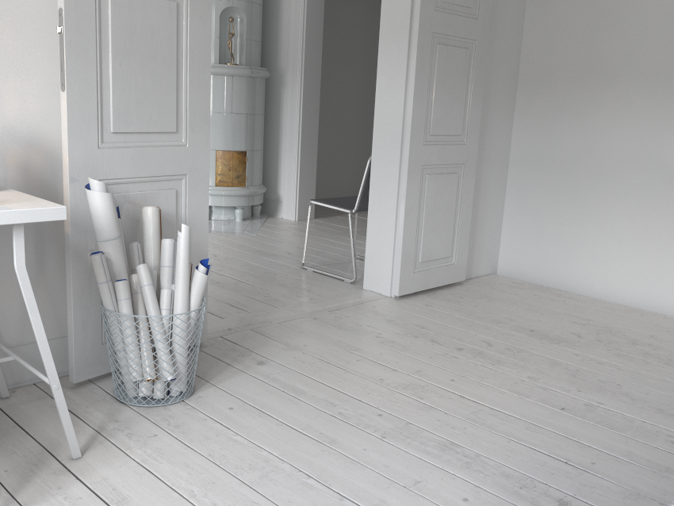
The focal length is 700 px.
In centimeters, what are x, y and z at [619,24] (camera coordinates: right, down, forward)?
(165, -133, 411)

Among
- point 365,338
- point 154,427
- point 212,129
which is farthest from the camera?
point 212,129

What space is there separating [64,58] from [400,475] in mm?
1740

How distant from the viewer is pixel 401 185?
3.96 meters

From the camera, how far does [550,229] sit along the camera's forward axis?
15.0ft

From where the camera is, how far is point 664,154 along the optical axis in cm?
401

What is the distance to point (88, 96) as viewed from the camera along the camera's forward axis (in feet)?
8.05

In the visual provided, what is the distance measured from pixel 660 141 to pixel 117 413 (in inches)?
129

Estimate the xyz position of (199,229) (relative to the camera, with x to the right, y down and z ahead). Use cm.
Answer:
(-58, -10, 298)

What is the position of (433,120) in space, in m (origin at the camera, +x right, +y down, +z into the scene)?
(0.54, -0.75, 3.96)

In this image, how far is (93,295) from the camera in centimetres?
261

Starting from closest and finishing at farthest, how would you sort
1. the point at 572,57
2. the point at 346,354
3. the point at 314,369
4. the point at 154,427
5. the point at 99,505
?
the point at 99,505 → the point at 154,427 → the point at 314,369 → the point at 346,354 → the point at 572,57

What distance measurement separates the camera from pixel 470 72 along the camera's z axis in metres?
4.13

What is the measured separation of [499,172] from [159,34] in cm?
269

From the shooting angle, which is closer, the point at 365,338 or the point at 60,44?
the point at 60,44

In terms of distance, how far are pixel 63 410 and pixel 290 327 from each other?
152 cm

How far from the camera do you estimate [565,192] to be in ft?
14.6

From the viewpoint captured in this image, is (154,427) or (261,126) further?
(261,126)

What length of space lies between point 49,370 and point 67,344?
0.75 m

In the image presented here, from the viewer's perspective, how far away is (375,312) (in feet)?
12.4

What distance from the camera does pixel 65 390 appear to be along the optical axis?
260cm

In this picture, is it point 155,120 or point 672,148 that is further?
point 672,148

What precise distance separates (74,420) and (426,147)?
94.7 inches
